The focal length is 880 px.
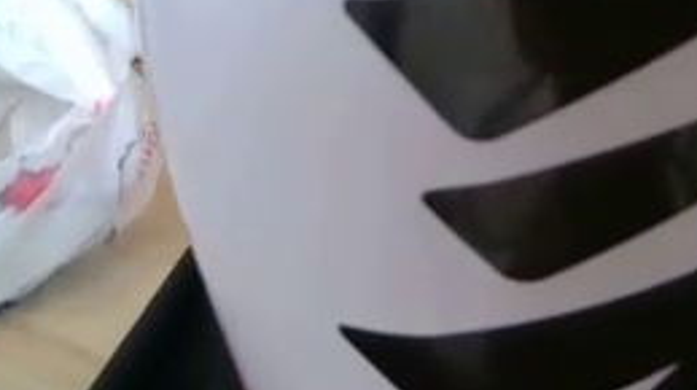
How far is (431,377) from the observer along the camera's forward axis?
6.4cm

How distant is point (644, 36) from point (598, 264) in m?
0.016

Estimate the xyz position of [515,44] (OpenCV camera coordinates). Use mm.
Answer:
(10, -9, 51)

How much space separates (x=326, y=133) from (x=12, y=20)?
1.810 feet

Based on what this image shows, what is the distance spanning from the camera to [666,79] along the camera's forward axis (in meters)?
0.051

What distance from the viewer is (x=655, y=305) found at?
0.189ft

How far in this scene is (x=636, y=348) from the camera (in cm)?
5.9

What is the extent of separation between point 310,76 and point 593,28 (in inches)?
0.72

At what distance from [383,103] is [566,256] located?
0.016 meters

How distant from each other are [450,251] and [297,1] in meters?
0.019

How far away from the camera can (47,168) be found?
0.580 metres

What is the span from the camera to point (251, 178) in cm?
6.4

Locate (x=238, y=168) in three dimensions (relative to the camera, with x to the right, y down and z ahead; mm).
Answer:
(-8, -2, 65)

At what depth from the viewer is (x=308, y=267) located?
6.5 cm

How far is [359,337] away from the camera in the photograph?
0.066 meters

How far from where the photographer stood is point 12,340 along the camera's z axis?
44.2cm

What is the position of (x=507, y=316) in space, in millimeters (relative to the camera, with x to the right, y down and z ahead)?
(11, 8, 60)
